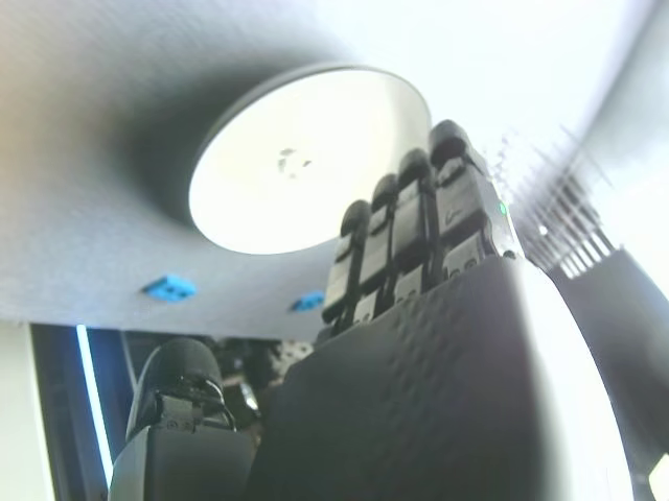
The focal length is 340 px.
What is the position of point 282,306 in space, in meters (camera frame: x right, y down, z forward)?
(-0.117, 0.062, 0.534)

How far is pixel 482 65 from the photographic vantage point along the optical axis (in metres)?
0.26

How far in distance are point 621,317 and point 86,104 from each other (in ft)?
2.31

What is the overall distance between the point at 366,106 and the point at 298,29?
75mm

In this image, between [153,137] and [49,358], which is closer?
[153,137]

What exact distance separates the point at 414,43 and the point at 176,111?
14.9cm

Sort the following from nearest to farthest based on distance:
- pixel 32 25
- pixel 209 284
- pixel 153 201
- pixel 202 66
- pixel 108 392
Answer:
pixel 32 25
pixel 202 66
pixel 153 201
pixel 209 284
pixel 108 392

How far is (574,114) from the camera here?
400 mm

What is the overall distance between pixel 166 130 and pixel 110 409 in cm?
52.4

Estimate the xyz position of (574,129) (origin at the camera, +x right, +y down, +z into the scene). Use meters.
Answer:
(0.279, -0.176, 0.441)

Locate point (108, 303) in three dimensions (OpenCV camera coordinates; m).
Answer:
(-0.229, 0.034, 0.314)

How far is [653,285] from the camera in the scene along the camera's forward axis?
0.50m

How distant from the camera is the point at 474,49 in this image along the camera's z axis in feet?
0.80

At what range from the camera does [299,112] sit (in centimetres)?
22.1

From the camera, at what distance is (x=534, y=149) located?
1.413ft

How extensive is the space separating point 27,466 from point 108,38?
1.740ft

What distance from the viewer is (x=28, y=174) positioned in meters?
0.18

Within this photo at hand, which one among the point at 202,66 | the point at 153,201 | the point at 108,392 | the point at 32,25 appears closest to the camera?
the point at 32,25

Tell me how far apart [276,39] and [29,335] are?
57.6 cm

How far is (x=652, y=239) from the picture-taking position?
473 millimetres

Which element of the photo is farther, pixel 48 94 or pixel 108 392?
pixel 108 392

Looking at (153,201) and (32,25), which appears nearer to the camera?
(32,25)

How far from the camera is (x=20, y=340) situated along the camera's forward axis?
47.3 cm
